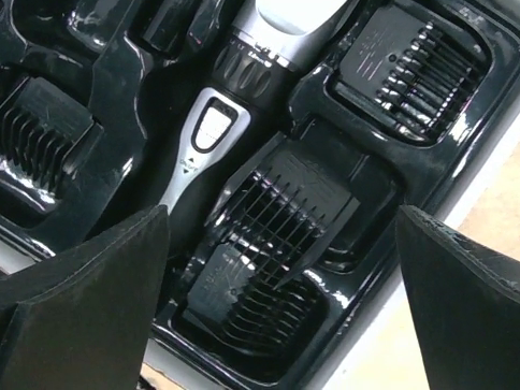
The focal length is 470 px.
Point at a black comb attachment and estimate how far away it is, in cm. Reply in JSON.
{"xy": [43, 121], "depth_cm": 20.5}
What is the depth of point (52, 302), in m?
0.074
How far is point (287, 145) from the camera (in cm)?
19.2
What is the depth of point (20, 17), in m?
0.197
